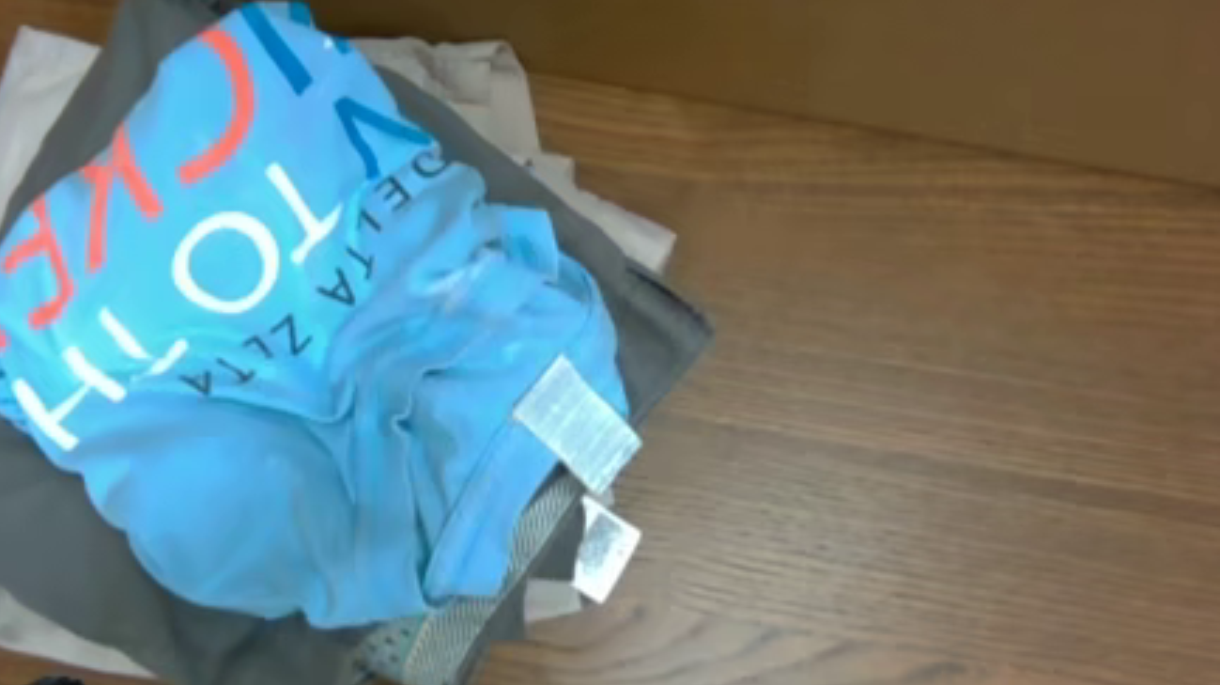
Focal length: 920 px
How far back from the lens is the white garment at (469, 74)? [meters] 0.447 meters
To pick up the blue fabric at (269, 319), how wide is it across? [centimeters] 19.8 centimeters
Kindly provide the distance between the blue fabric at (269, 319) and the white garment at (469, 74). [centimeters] 18.5 centimeters
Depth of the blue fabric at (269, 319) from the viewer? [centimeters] 33.3 centimeters
